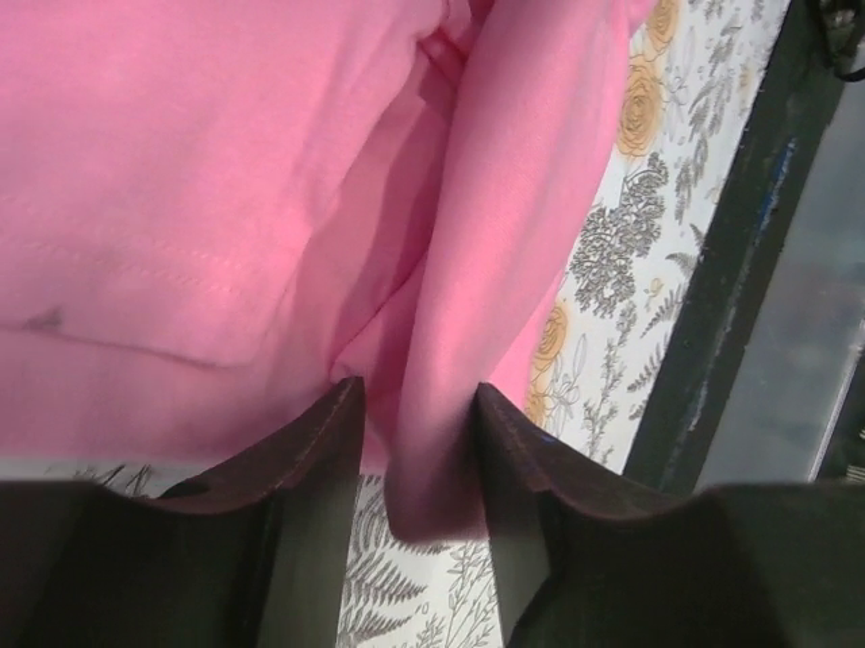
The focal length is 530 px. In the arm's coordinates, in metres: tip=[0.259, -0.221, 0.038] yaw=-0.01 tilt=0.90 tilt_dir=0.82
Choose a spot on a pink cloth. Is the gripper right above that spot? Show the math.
Pink cloth: at (268, 199)
Going straight down, the gripper lands at: (400, 385)
Error right in the picture: about -0.036 m
Error up in the picture: about 0.054 m
Picture right, in the arm's axes = (cos(yaw), sin(yaw)) = (cos(-0.01), sin(-0.01)) = (1.000, -0.010)
Picture up, in the arm's axes = (-sin(yaw), cos(yaw)) = (0.010, 1.000)
Move = error right * picture right + error up * picture up = -0.036 * (1.000, -0.010) + 0.054 * (0.010, 1.000) = (-0.035, 0.054) m
Target = tip + move = (0.259, -0.221) + (-0.035, 0.054) = (0.224, -0.167) m
Distance to move = sqrt((-0.035)^2 + 0.054^2) = 0.064 m
Lined up (within 0.02 m)? 0.064 >= 0.02, so no
